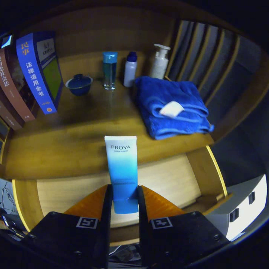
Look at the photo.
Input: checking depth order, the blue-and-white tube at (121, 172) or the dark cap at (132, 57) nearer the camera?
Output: the blue-and-white tube
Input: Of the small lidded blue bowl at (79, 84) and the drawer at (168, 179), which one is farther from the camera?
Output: the drawer
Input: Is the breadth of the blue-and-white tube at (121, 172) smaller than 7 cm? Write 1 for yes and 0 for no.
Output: 1
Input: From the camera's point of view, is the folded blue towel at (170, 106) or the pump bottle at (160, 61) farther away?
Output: the pump bottle
